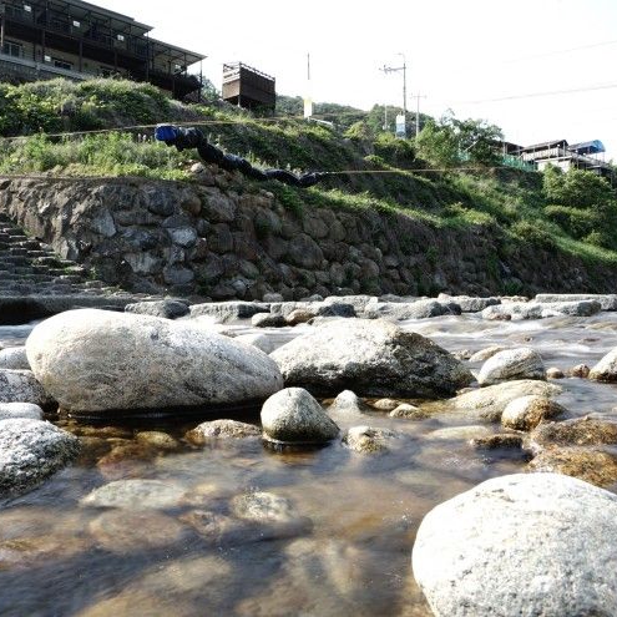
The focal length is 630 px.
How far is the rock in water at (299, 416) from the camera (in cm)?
252.7
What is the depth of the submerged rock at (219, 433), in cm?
265.4
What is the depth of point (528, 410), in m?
2.654
